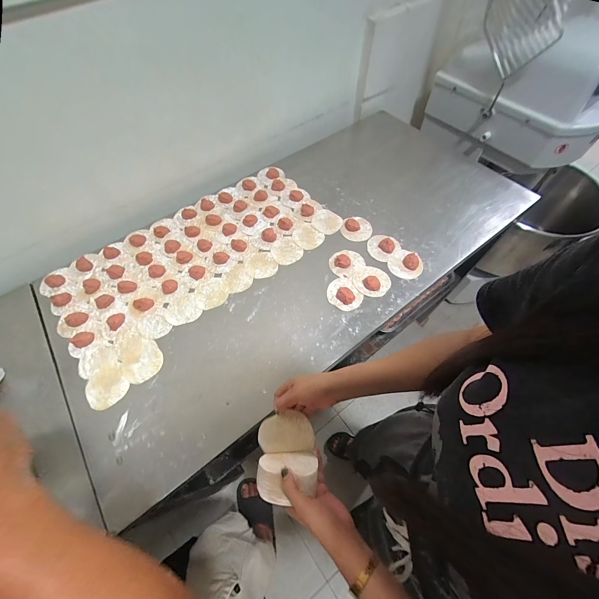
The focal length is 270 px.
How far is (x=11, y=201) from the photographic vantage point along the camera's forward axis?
0.607 m

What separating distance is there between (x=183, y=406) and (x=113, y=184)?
0.639 meters

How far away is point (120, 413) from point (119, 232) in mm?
532

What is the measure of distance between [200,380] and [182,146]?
66.3 cm

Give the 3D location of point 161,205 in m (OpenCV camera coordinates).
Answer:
(-0.428, -0.291, 0.832)

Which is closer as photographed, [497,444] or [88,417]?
[497,444]

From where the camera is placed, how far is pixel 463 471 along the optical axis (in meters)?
0.193

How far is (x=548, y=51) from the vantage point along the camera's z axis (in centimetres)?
66.2

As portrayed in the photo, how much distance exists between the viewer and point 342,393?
406 millimetres

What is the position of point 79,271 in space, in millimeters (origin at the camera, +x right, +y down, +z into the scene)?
(-539, -69, 659)

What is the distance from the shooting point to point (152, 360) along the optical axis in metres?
0.548

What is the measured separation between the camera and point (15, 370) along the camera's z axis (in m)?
0.566

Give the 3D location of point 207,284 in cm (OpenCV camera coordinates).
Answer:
(-21.9, -3.5, 63.7)

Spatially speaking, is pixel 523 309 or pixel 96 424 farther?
pixel 96 424

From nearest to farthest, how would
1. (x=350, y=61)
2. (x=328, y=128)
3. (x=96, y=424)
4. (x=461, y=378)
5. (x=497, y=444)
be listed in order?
(x=497, y=444) → (x=461, y=378) → (x=96, y=424) → (x=350, y=61) → (x=328, y=128)

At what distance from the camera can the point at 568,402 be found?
0.522ft

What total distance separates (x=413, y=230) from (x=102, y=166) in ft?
2.722

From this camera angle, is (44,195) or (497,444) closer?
(497,444)

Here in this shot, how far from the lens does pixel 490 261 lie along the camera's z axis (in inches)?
42.95

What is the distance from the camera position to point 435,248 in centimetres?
66.8

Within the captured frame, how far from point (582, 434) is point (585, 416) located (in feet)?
0.033

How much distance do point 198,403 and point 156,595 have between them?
0.313 metres

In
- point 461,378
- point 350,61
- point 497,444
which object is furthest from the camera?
point 350,61
